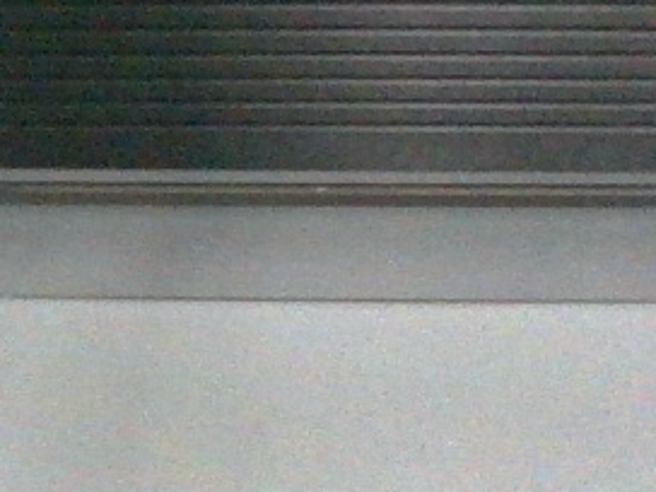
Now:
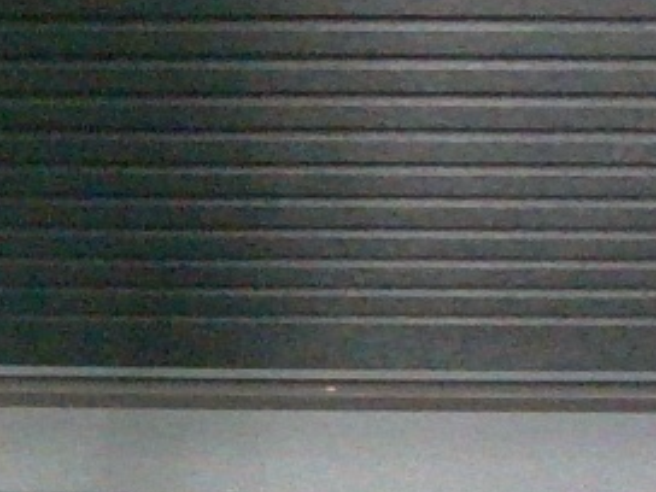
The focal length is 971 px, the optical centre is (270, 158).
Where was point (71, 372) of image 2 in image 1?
[124, 180]
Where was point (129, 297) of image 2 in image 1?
[168, 120]
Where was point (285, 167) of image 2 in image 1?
[283, 14]
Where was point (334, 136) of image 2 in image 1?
out of view
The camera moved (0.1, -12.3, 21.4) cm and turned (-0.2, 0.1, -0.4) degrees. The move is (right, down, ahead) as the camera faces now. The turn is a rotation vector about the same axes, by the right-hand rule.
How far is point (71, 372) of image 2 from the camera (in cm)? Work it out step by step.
Match in image 1: (124, 180)
Lens distortion: small
Without the rotation = (124, 180) rotated by (0.2, -0.1, 0.4) degrees = (122, 176)
Shift in y = 176 − 372 = -196 px
Pixels from centre = 176 − 158 = 18 px
Depth = (focal length × move down − pixels from centre × move ahead) / shift = (971 × (-12.3) − 18 × 21.4) / (-196) = (-11943.3 − 385.2) / (-196) = -12328.5 / (-196) = 62.9 cm
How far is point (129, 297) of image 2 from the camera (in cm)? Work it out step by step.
Match in image 1: (168, 120)
Lens distortion: small
Without the rotation = (168, 120) rotated by (0.2, -0.1, 0.4) degrees = (167, 116)
Shift in y = 116 − 297 = -181 px
Pixels from centre = 116 − 158 = -42 px
Depth = (focal length × move down − pixels from centre × move ahead) / shift = (971 × (-12.3) − (-42) × 21.4) / (-181) = (-11943.3 − (-898.8)) / (-181) = -11044.5 / (-181) = 61.0 cm
